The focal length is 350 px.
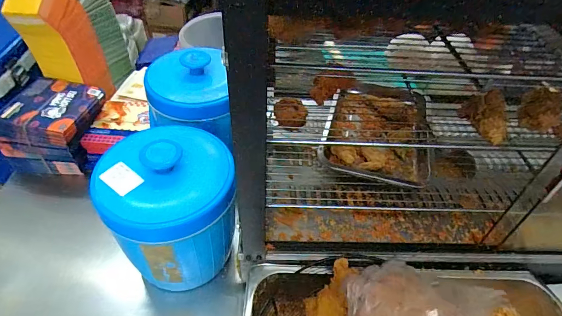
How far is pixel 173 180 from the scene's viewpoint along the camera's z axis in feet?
1.712

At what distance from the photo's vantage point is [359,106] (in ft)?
2.614

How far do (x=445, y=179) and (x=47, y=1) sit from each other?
35.75 inches

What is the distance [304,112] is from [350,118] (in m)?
0.110

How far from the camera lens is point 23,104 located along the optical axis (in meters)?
0.753

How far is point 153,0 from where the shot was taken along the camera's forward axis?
7.387 ft

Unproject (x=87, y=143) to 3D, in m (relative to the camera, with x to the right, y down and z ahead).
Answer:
(-0.453, -0.034, 0.810)

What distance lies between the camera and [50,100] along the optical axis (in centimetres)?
77.3

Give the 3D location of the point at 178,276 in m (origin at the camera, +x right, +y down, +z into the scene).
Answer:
(-0.174, 0.202, 0.588)

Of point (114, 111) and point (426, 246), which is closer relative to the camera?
point (426, 246)

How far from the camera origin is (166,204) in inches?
19.99

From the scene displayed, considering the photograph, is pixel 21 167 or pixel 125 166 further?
pixel 21 167

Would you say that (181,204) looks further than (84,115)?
No

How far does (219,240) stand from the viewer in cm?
58.4

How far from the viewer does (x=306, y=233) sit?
0.611 m

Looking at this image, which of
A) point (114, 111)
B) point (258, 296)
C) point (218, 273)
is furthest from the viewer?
point (114, 111)

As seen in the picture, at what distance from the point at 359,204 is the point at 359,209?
22 millimetres

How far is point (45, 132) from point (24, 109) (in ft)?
0.277

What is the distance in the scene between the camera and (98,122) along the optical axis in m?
0.842

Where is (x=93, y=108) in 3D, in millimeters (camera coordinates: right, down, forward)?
(-442, -117, 815)

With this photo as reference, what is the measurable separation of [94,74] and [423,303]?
875 millimetres

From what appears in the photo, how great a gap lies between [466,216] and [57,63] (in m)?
0.942

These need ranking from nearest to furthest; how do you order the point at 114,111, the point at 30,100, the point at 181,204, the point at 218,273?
the point at 181,204
the point at 218,273
the point at 30,100
the point at 114,111
